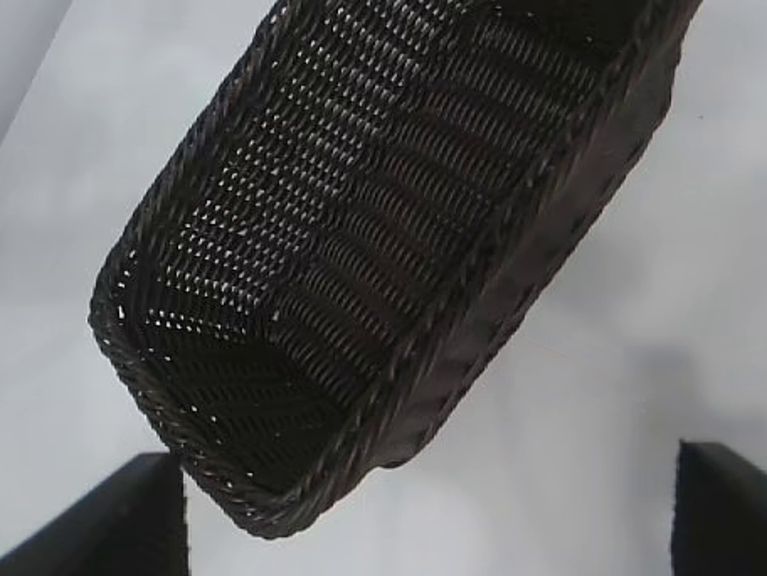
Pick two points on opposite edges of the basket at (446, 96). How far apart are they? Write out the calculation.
Physical span ≈ 17.6 cm
Edges: (238, 64), (550, 279)
Span in pixels = √((550 − 238)² + (279 − 64)²) = 379 px
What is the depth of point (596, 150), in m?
0.302
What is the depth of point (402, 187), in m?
0.456
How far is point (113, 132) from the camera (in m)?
0.640
